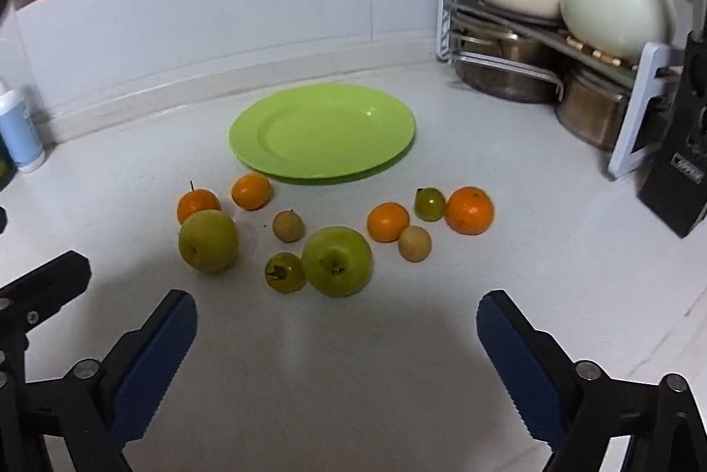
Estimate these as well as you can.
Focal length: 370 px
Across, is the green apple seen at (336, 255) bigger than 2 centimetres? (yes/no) Yes
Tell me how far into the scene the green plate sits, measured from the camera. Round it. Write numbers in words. Forty-four centimetres
